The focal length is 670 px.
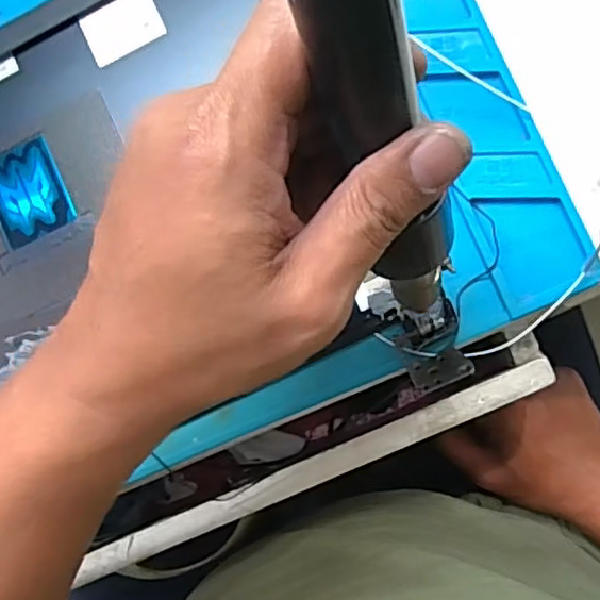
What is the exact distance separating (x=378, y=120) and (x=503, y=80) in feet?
0.57

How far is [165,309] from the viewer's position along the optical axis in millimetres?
198

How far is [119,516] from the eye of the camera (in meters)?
0.43

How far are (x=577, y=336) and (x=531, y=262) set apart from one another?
0.795 feet

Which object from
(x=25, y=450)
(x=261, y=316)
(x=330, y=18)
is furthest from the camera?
(x=25, y=450)

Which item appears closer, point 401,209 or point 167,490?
point 401,209

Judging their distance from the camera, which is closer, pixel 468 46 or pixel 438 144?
pixel 438 144

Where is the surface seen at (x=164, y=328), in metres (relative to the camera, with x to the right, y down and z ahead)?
(-0.040, 0.009, 0.201)

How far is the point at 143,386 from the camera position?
211mm

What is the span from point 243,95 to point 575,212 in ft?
0.68

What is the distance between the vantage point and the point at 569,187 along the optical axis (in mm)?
336

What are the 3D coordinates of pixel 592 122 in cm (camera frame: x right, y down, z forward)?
(14.9, -9.0, 34.0)

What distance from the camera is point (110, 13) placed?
1.244 ft

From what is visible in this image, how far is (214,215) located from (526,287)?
0.20 metres

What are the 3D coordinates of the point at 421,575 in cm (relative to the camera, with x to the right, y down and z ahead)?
(5.6, 12.7, 29.9)

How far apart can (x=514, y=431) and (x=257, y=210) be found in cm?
30.7

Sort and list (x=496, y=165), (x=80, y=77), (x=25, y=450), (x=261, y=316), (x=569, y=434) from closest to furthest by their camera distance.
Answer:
(x=261, y=316), (x=25, y=450), (x=496, y=165), (x=80, y=77), (x=569, y=434)

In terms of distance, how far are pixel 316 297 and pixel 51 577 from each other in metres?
0.16

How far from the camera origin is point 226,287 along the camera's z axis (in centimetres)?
19.2

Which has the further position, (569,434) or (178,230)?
(569,434)

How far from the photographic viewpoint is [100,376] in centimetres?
21.3

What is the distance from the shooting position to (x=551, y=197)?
332mm

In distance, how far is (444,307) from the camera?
1.080 ft
